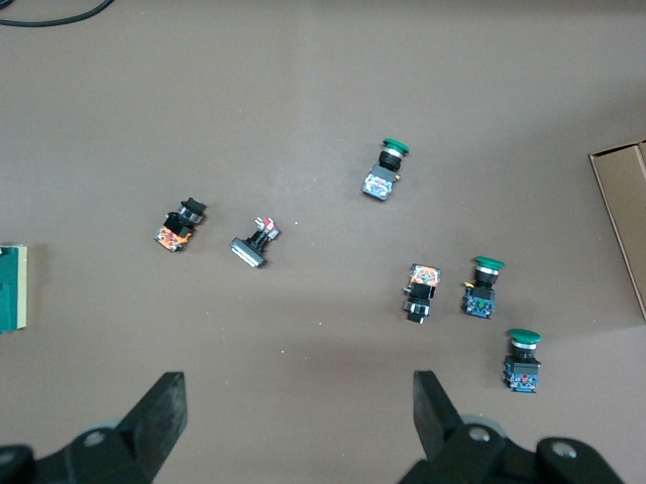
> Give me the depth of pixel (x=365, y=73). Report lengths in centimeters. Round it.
54 cm
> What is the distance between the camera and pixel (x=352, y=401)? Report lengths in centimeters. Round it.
55 cm
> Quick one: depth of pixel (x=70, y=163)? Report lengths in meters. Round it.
0.57 m
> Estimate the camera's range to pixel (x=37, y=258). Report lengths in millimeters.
572 mm
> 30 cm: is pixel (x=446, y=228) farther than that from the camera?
yes
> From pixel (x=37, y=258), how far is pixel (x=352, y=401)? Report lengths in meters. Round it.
0.51 m
